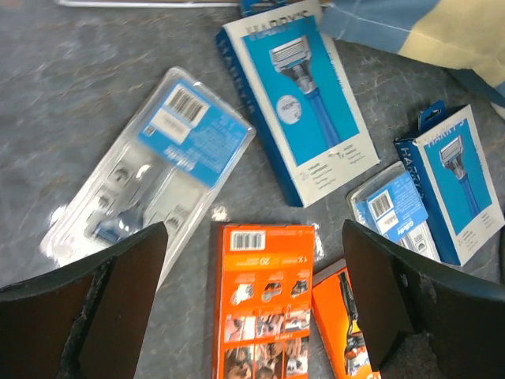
**If a person has spotted the blister pack near column 163, row 171, is looking rightward in the picture the right advice for finding the orange pack near column 263, row 275?**
yes

**If the camera pans left, will the blister pack near column 163, row 171 drift toward the middle of the frame?**
yes

